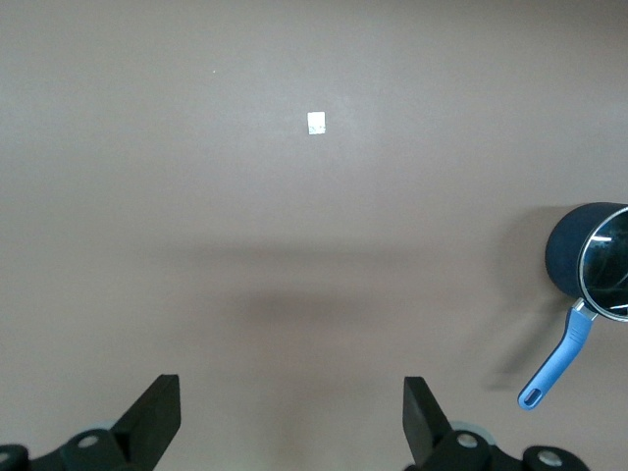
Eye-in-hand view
- Depth of the small white tag located at (x=317, y=123) from the viewer?
- The camera is 555 millimetres from the small white tag located at (x=317, y=123).
- Is distance camera to the point at (x=231, y=218) smaller than 400 millimetres? Return a boolean.
- False
- Which has more distance from the camera: the point at (x=371, y=24) or the point at (x=295, y=419)?
- the point at (x=295, y=419)
- Check whether the point at (x=405, y=457) lies at a greater depth than the point at (x=87, y=22). Return a boolean.
- True
- Report the depth value at the point at (x=610, y=79).
- Maybe 549 millimetres.
- More than 300 millimetres between the camera and the point at (x=84, y=57)? Return a boolean.
- True
